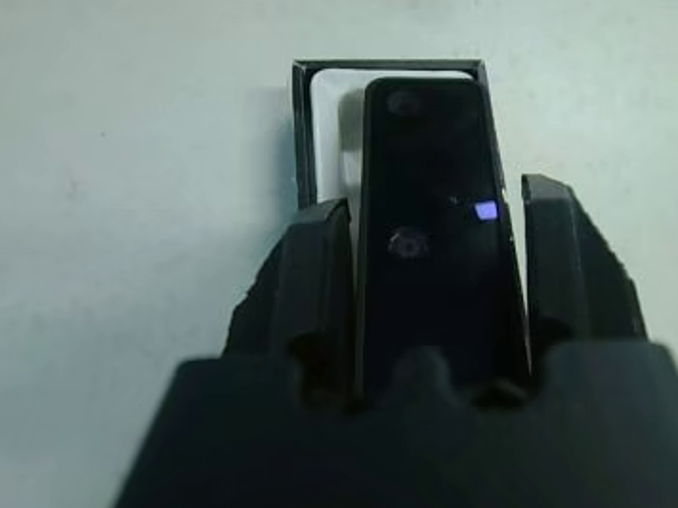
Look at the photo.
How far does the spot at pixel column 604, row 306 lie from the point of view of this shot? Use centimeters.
Its depth is about 7.5 centimeters.
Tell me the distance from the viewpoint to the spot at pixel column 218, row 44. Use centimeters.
Maybe 16.3 centimeters.
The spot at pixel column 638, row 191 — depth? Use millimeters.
Looks like 155 millimeters.
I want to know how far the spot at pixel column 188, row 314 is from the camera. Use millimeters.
145 millimeters or so.
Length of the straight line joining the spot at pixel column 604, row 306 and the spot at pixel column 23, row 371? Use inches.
About 5.0 inches.
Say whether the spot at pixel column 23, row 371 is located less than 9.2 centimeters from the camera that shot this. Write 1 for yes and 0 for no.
0
